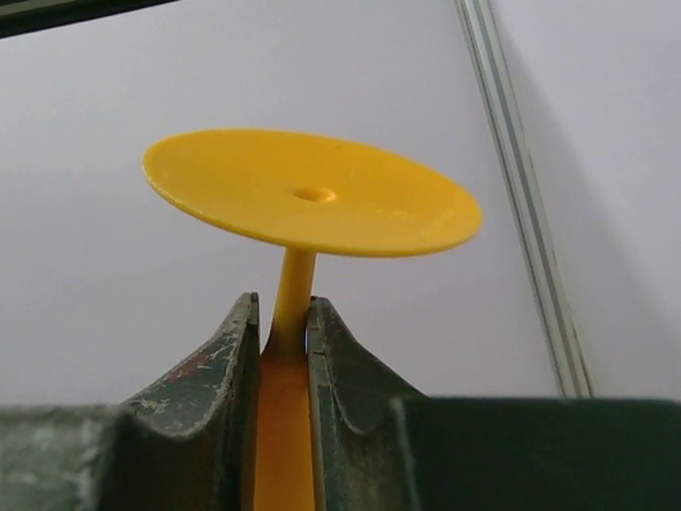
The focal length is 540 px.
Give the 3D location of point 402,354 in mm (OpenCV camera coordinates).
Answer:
(86, 138, 771)

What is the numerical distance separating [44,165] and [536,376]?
0.739 metres

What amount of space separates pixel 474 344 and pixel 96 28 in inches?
26.54

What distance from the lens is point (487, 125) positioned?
0.765 metres

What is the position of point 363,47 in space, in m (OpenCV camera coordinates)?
(0.031, -0.284, 0.725)

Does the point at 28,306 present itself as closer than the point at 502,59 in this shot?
Yes

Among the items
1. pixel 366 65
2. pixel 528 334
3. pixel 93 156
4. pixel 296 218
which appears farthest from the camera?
pixel 528 334

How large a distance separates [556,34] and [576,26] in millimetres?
34

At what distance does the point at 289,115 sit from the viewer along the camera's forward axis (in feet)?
2.337

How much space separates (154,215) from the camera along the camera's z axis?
68.3 cm

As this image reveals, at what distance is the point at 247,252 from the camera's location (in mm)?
705

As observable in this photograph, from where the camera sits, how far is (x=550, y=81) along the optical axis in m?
0.663

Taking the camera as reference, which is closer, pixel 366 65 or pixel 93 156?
pixel 93 156

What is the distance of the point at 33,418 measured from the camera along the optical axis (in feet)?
0.108

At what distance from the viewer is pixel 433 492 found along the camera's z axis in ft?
0.116

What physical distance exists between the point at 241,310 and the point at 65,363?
645mm

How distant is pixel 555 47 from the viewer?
63.2 cm

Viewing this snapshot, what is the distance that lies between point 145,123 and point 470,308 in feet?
1.692

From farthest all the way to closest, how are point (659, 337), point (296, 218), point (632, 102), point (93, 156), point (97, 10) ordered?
point (97, 10)
point (93, 156)
point (659, 337)
point (632, 102)
point (296, 218)

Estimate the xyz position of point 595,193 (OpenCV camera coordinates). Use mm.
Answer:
(300, -73, 650)

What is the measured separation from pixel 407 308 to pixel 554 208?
0.240 metres

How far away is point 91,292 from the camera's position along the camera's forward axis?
0.673 metres

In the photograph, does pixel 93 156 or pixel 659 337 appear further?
pixel 93 156
